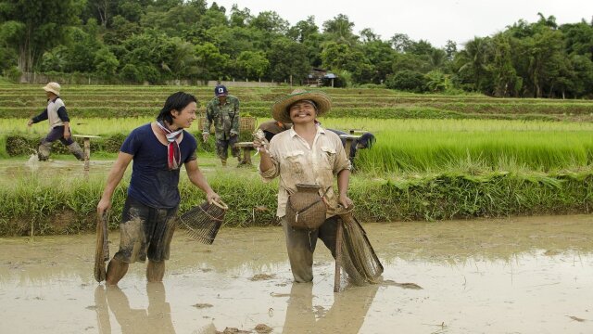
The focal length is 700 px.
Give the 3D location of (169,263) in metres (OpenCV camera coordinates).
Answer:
(-0.99, 0.75, 5.47)

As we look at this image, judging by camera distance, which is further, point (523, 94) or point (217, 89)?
point (523, 94)

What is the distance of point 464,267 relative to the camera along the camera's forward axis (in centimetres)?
532

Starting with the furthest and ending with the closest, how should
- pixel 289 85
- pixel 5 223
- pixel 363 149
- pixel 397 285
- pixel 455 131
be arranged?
pixel 289 85, pixel 455 131, pixel 363 149, pixel 5 223, pixel 397 285

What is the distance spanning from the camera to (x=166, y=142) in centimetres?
448

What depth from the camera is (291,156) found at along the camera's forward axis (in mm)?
4500

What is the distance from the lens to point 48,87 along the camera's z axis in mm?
9883

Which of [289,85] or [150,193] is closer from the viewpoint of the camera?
[150,193]

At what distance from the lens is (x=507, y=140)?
9.65 meters

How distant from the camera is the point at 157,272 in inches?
188

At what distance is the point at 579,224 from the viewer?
23.5 feet

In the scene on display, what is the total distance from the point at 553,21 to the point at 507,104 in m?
39.4

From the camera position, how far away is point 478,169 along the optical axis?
7871mm

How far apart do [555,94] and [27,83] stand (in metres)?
36.9

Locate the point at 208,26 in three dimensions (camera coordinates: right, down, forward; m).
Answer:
(-9.40, -15.07, 75.38)

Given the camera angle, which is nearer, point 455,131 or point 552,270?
point 552,270

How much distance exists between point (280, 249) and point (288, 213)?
161cm

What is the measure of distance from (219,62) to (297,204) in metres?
49.5

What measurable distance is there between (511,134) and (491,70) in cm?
3940

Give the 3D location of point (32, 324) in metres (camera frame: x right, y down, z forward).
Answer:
(-1.46, 0.87, 3.89)

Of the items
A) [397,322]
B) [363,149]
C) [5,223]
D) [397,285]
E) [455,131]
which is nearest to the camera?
[397,322]

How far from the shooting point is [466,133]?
11.8 meters

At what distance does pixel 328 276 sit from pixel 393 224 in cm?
224
